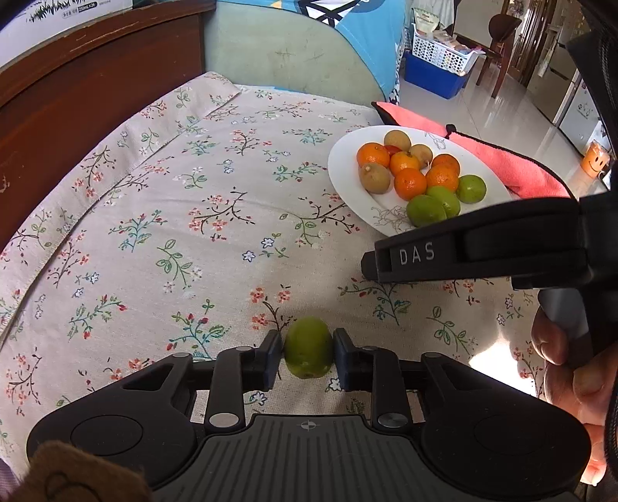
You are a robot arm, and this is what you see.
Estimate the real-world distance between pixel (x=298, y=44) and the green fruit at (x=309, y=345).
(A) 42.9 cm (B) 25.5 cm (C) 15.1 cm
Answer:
A
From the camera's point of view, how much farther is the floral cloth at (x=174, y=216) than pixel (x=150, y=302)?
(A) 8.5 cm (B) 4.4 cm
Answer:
B
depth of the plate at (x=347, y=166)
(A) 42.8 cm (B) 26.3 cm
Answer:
B
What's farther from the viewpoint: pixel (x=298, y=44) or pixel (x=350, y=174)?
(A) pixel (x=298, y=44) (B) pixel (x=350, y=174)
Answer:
A
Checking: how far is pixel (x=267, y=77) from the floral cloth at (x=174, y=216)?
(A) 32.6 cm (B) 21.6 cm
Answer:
A
